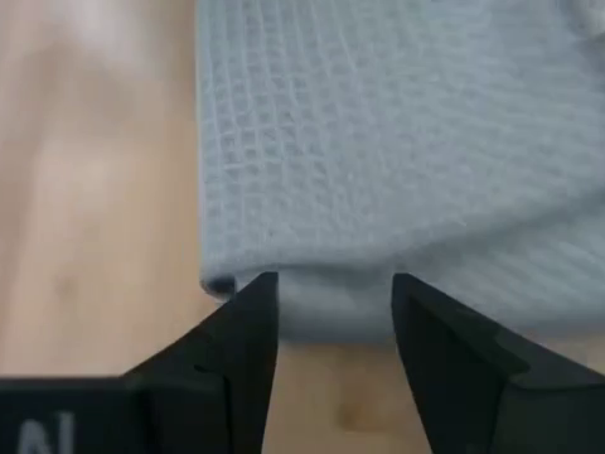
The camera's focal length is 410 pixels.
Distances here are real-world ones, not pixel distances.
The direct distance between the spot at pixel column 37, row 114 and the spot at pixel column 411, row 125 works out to 7 in.
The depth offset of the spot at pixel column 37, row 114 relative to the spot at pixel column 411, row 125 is 3 in.
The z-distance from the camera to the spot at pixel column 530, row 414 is 2 in.
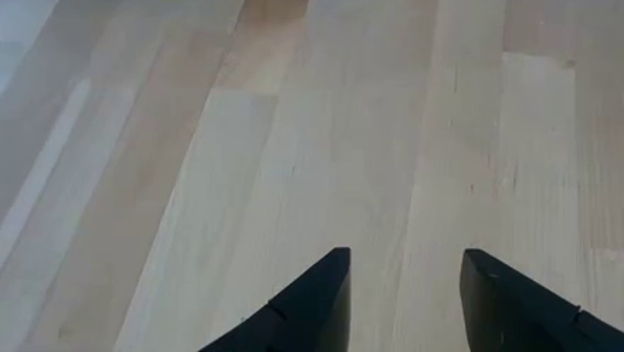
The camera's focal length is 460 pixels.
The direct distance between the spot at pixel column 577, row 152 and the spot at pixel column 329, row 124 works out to 6 in.
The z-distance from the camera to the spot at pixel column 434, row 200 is 10 in.
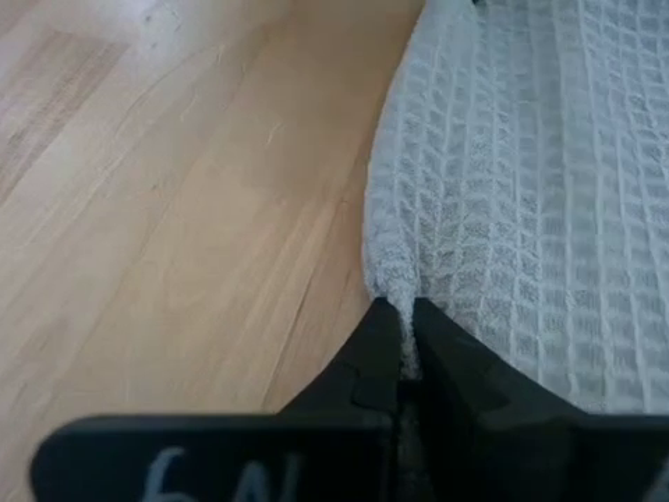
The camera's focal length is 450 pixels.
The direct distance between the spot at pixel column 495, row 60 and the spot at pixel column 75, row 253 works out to 6 in.
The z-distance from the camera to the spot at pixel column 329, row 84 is 6 in.
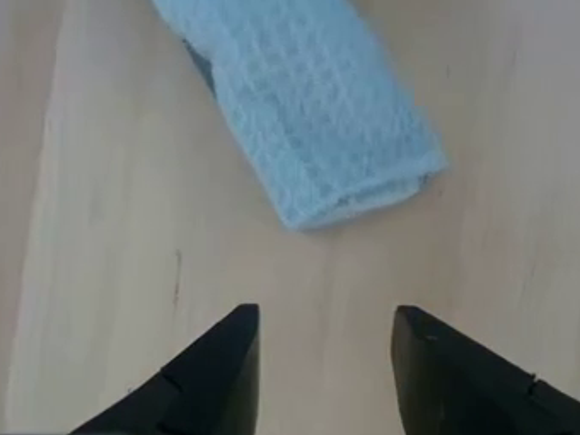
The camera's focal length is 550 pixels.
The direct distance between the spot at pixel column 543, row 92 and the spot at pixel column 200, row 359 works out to 7 in.
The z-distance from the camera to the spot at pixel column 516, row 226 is 8 in.
